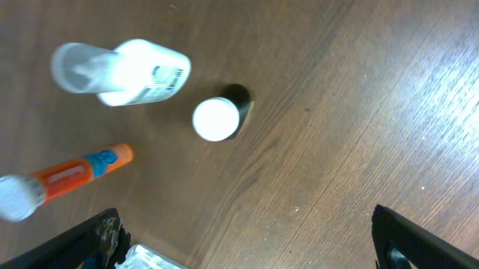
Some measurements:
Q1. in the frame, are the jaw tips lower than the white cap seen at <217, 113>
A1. Yes

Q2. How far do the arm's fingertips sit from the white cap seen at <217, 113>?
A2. Approximately 3.4 inches

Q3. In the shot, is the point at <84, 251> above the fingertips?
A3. No

